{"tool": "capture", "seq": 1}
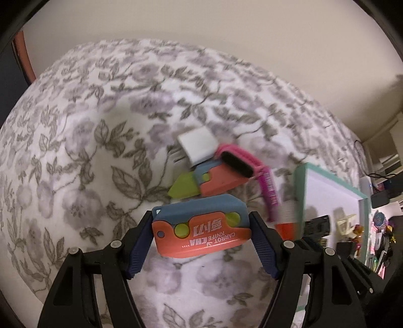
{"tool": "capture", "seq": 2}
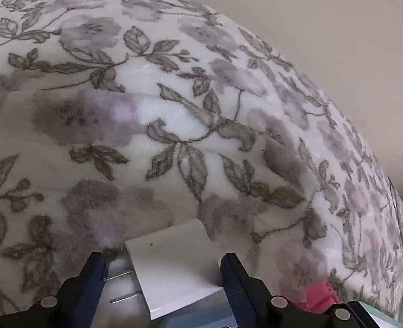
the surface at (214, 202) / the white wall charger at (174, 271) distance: 65 mm
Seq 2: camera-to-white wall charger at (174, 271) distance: 101 mm
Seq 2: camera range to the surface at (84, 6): 200 mm
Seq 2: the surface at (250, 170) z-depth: 180 mm
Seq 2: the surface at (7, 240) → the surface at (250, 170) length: 175 mm
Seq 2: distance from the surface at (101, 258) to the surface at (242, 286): 68 mm
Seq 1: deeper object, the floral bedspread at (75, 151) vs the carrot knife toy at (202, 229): the floral bedspread
